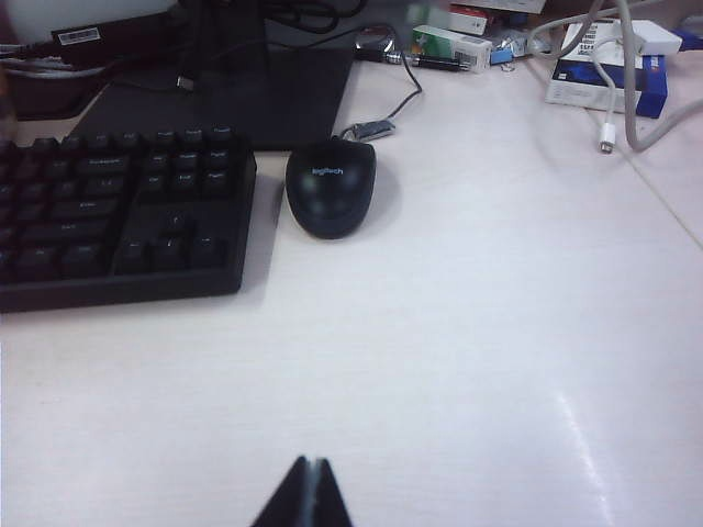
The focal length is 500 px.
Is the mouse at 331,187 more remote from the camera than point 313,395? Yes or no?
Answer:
yes
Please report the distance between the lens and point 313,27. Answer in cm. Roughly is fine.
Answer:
roughly 53 cm
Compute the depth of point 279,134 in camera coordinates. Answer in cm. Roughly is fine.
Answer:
roughly 41 cm
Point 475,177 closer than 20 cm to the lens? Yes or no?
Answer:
no
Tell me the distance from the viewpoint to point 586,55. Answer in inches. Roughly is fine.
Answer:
roughly 19 in
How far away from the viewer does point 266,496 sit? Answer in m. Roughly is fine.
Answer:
roughly 0.20 m
